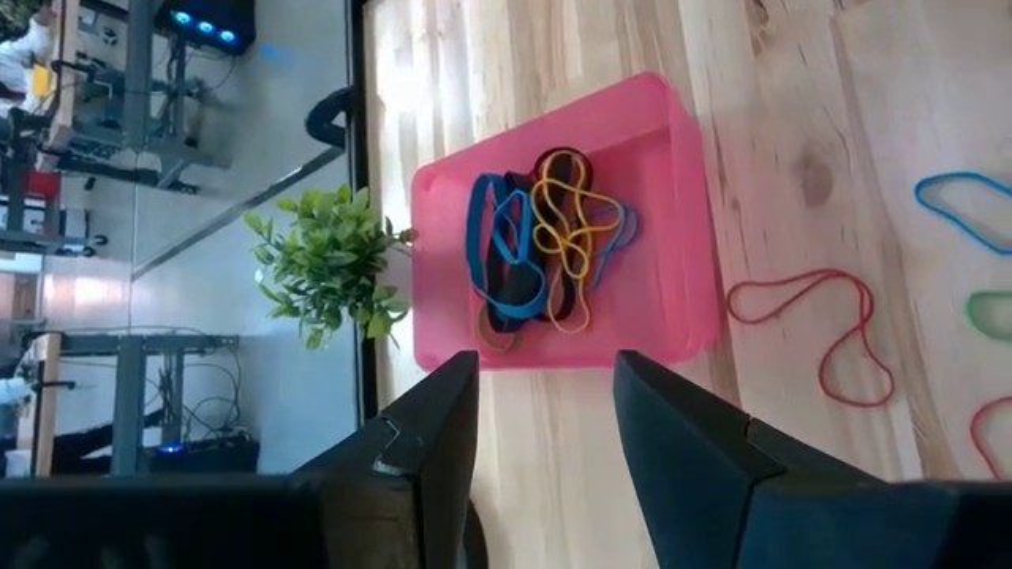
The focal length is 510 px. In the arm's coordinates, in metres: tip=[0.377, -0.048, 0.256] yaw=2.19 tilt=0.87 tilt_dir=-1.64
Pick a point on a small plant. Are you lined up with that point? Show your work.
Small plant: at (324, 261)
Where the gripper would land if it went straight down: (829, 370)
Gap right in the picture ≈ -0.348 m
Gap up in the picture ≈ 0.096 m
Picture right, in the arm's axes = (cos(yaw), sin(yaw)) = (cos(2.19), sin(2.19)) = (-0.580, 0.814)
Picture up, in the arm's axes = (-sin(yaw), cos(yaw)) = (-0.814, -0.580)
Move = gap right × picture right + gap up × picture up = -0.348 × (-0.580, 0.814) + 0.096 × (-0.814, -0.580) = (0.124, -0.339) m
Goal = tip + move = (0.377, -0.048) + (0.124, -0.339) = (0.501, -0.387) m
Distance to move = √(0.124² + (-0.339)²) = 0.361 m
Lined up (within 0.02 m)? 0.361 ≥ 0.02, so no
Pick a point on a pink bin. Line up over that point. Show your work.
Pink bin: at (626, 125)
Where the gripper would land if it went straight down: (829, 370)
Gap right in the picture ≈ -0.112 m
Gap up in the picture ≈ 0.183 m
Picture right, in the arm's axes = (cos(yaw), sin(yaw)) = (cos(2.19), sin(2.19)) = (-0.580, 0.814)
Picture up, in the arm's axes = (-sin(yaw), cos(yaw)) = (-0.814, -0.580)
Move = gap right × picture right + gap up × picture up = -0.112 × (-0.580, 0.814) + 0.183 × (-0.814, -0.580) = (-0.084, -0.197) m
Goal = tip + move = (0.377, -0.048) + (-0.084, -0.197) = (0.293, -0.245) m
Distance to move = √((-0.084)² + (-0.197)²) = 0.214 m
Lined up before moving (within 0.02 m)? 0.214 ≥ 0.02, so no
